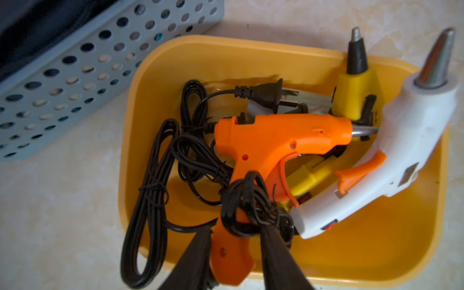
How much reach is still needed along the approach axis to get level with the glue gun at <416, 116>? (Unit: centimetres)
Something like 2.1 centimetres.
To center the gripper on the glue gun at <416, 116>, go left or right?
Hmm, right.
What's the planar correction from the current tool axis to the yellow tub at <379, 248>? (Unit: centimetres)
The gripper should go 13.2 centimetres to the right and 5.8 centimetres down.
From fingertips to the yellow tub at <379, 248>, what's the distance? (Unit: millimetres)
Something like 147 millimetres.
